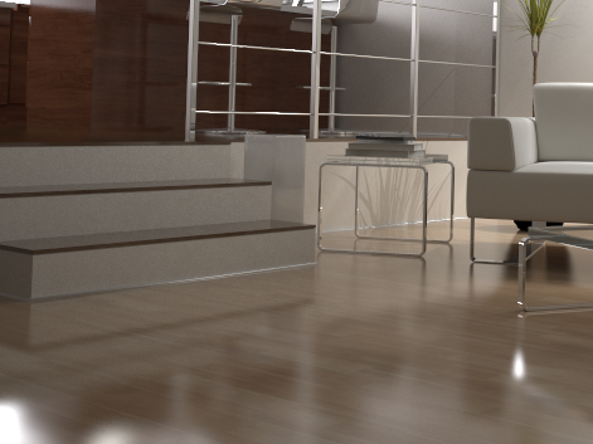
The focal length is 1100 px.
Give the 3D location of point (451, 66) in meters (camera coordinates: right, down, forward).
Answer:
(0.94, -0.94, 6.61)

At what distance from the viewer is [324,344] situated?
2.87 metres

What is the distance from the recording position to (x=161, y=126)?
627 cm

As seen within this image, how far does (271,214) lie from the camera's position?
4.73 metres

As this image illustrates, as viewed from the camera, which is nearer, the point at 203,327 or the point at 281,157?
the point at 203,327

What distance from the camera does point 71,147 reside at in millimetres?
4080

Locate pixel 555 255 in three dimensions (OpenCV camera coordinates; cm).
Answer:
(109, 15, 463)

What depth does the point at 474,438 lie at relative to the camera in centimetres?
206

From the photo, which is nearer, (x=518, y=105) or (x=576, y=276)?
(x=576, y=276)

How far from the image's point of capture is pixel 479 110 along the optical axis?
6486 mm

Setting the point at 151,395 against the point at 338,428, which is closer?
the point at 338,428

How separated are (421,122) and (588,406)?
4645 mm

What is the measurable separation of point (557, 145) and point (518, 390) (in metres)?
2.49

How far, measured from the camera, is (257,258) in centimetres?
409

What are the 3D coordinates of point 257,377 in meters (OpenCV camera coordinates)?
(-0.08, 0.34, 2.52)

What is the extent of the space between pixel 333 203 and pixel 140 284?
1.86 m

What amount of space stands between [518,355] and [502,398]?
1.37 feet

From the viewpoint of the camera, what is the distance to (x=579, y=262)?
14.6ft

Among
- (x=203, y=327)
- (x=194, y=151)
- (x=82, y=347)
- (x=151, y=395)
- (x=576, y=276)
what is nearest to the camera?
(x=151, y=395)

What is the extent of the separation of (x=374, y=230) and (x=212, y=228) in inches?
61.2

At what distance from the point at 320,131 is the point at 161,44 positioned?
104 cm

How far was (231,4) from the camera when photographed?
5.80m

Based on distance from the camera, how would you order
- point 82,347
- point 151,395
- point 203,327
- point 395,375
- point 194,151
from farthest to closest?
point 194,151, point 203,327, point 82,347, point 395,375, point 151,395
